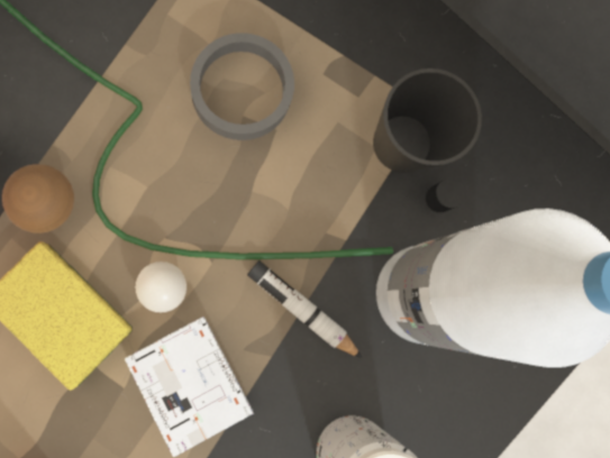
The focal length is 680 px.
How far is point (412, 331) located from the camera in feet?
1.79

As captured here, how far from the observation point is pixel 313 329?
1.935 ft

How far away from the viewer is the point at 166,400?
1.820 ft

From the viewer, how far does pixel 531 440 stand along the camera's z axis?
4.050 feet

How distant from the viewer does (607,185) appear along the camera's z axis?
2.146 ft

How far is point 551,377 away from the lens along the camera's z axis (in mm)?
627

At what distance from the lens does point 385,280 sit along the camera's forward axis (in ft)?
1.93

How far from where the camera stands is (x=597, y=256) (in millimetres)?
328

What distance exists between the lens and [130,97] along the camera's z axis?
0.60m
